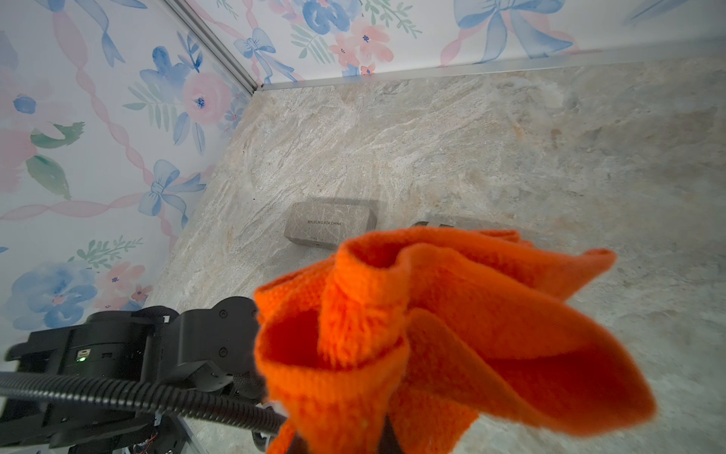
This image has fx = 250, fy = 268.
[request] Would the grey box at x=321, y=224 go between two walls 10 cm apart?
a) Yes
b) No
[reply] a
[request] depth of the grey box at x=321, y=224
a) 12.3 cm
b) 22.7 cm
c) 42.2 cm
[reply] c
